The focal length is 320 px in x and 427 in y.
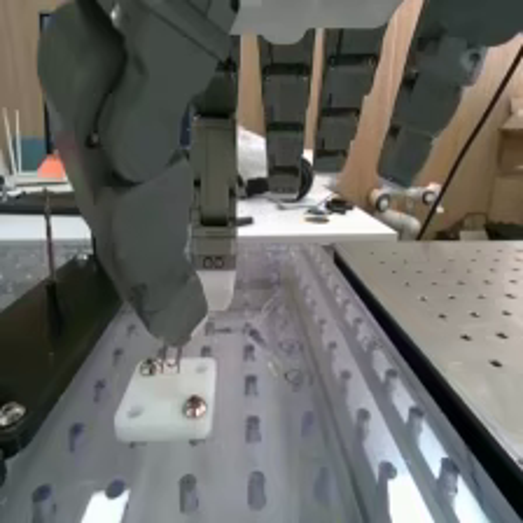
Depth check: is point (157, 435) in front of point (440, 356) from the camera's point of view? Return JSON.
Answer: {"value": true}
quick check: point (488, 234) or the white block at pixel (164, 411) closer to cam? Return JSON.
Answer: {"value": "white block at pixel (164, 411)"}
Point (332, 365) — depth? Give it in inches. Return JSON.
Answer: {"value_in": 6.8}
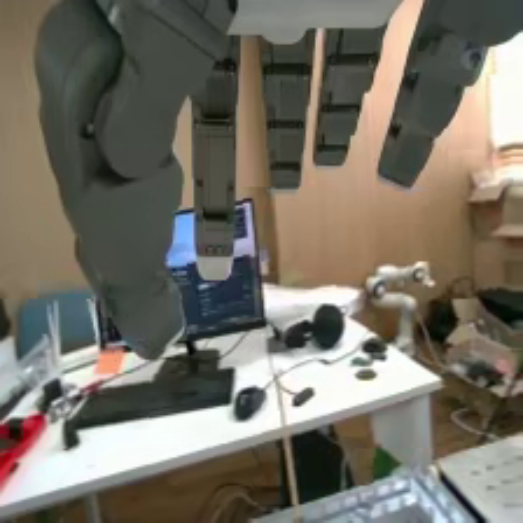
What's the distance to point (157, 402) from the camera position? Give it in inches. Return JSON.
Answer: {"value_in": 33.6}
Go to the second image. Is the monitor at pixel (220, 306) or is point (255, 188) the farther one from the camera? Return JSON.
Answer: {"value": "point (255, 188)"}
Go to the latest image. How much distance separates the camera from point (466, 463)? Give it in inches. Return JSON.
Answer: {"value_in": 17.9}
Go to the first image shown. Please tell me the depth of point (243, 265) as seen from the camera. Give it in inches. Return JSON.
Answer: {"value_in": 12.0}
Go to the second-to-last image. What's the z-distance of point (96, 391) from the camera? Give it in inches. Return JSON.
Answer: {"value_in": 6.0}
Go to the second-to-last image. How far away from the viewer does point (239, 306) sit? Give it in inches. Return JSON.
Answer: {"value_in": 9.1}
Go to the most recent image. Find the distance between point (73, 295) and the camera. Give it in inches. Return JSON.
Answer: {"value_in": 94.9}
